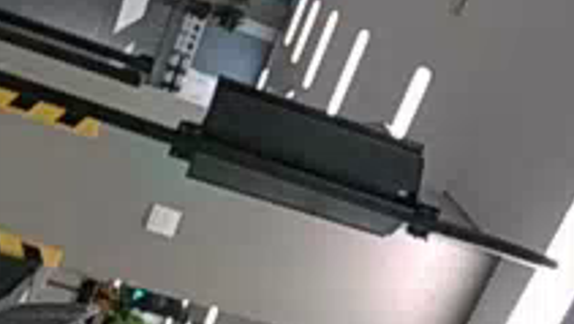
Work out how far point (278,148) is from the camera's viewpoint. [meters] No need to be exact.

1.77 m

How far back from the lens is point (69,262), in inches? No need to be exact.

101 in

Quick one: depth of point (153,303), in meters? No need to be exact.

9.46 m

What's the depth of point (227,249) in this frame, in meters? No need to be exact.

2.58 m

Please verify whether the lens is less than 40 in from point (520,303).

no

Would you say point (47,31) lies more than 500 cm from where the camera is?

no

